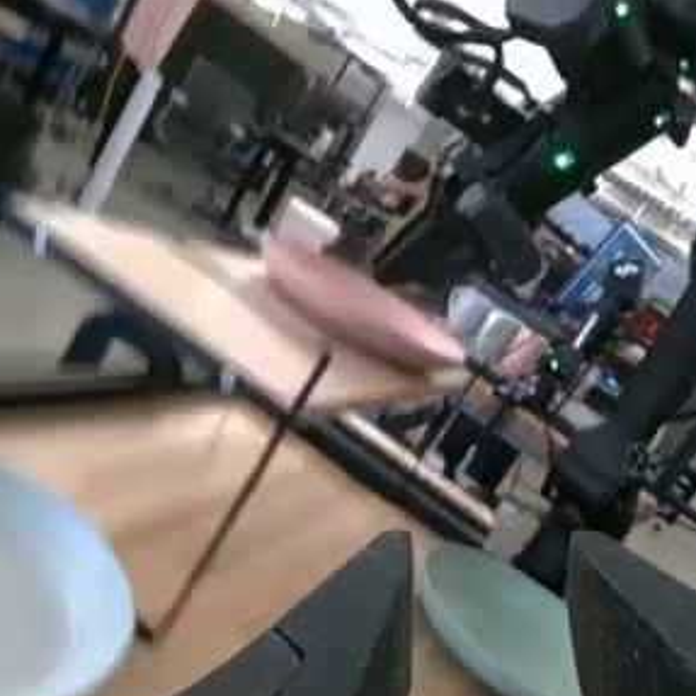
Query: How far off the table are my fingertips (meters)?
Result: 0.234m
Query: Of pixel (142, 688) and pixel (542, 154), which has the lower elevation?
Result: pixel (142, 688)
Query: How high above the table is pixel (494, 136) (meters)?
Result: 0.318m
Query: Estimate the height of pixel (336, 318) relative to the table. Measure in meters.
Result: 0.162m
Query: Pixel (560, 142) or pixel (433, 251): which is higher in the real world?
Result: pixel (560, 142)
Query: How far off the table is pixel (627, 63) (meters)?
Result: 0.385m
